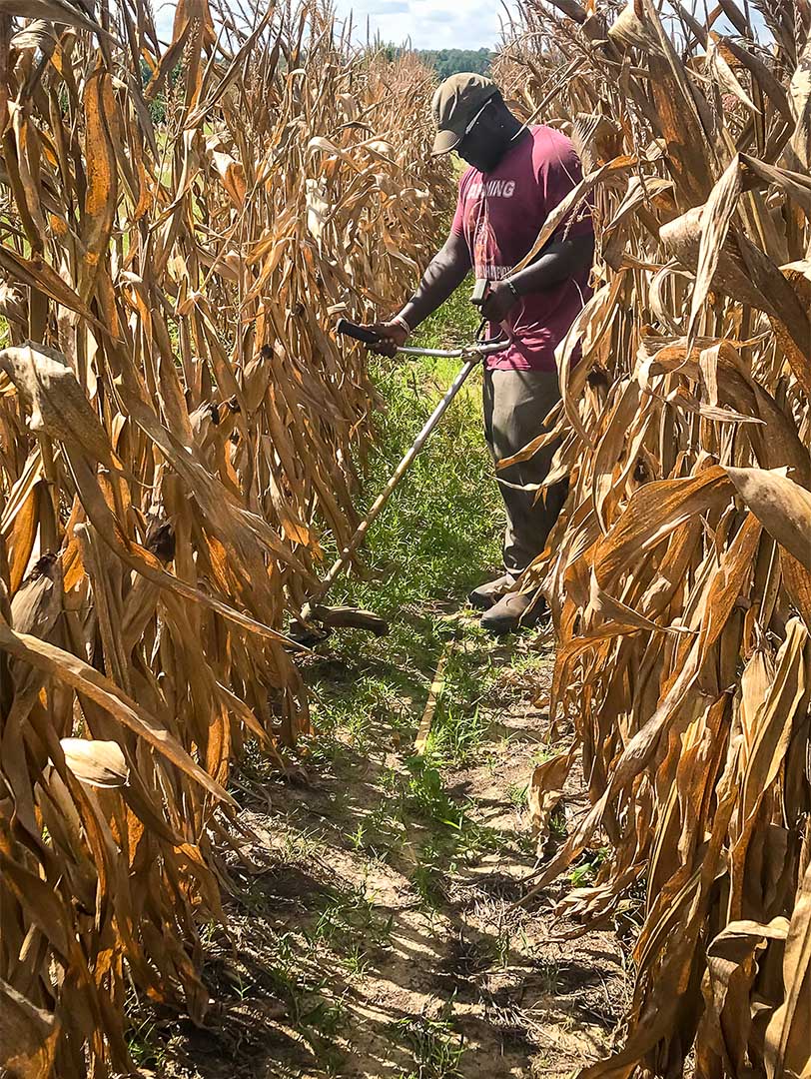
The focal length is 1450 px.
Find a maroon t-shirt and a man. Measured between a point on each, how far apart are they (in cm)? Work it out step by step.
Maroon t-shirt: at (514, 232), depth ≈ 475.2 cm
Man: at (513, 302), depth ≈ 452.3 cm
Difference across the image ≈ 26.8 cm
Depth difference = 475.2 - 452.3 = 22.9 cm
Distance = sqrt(difference across the image^2 + depth difference^2) = sqrt(26.8^2 + 22.9^2) = 35.3 cm
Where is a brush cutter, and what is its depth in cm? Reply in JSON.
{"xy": [392, 485], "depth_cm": 487.0}
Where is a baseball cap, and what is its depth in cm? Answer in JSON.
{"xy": [458, 107], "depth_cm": 475.8}
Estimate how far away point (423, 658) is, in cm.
470.7
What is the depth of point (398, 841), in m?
3.839
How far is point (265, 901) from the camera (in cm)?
359.9
